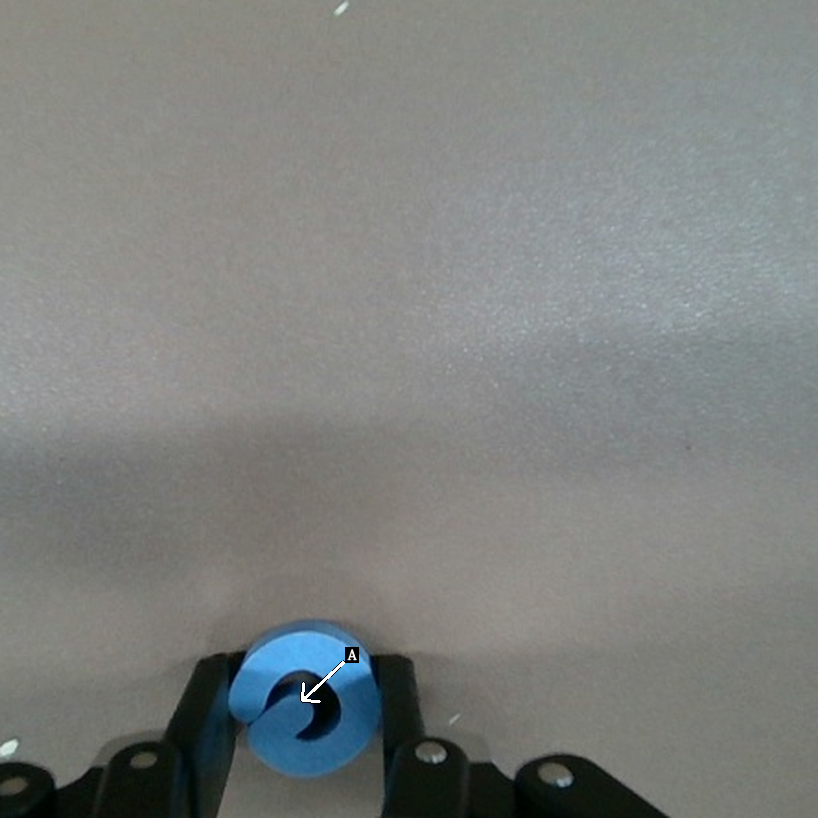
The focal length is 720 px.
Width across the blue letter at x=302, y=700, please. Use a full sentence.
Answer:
The blue letter at x=302, y=700 is roughly 1.2 in across.
